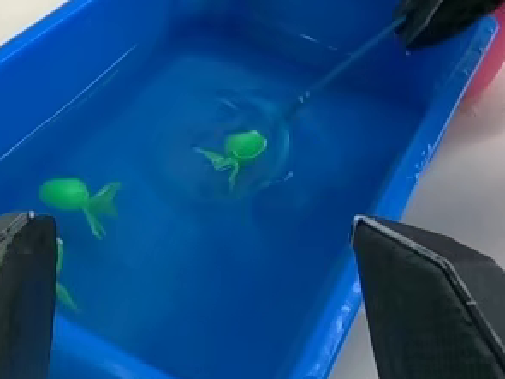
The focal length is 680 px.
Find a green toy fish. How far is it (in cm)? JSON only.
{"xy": [67, 194], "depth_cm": 29.7}
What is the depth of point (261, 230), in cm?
30.1
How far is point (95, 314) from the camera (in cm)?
26.4
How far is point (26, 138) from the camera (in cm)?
31.7
